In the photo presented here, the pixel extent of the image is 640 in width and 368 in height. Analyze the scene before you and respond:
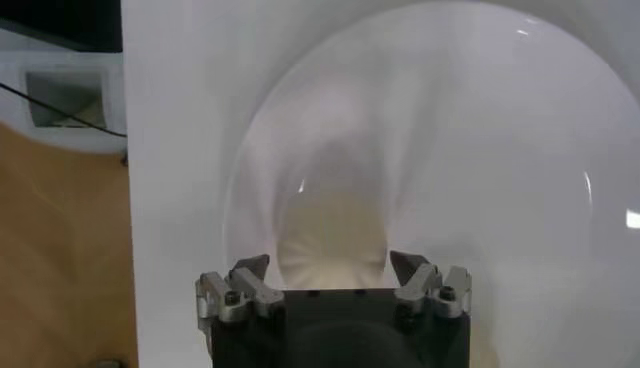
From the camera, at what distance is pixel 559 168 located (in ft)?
0.817

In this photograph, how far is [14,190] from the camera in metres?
1.024

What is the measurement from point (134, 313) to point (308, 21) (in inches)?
44.94

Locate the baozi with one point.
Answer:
[330,233]

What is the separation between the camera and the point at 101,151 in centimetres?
83.3

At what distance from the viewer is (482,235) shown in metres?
0.257

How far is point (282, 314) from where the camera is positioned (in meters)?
0.149

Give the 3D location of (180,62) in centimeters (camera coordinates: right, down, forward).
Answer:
(-11.0, -9.6, 25.3)

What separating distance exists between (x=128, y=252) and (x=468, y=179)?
1103 mm

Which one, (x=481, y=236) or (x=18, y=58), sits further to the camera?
(x=18, y=58)

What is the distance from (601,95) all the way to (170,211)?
327 mm

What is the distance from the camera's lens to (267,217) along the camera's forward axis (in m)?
0.242

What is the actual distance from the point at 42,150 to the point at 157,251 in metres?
1.077

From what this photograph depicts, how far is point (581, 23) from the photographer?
0.254m

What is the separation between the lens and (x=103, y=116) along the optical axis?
77.4 centimetres

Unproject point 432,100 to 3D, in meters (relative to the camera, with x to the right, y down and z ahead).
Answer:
(0.081, -0.065, 0.245)

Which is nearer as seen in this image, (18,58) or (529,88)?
(529,88)

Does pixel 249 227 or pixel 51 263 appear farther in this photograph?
pixel 51 263
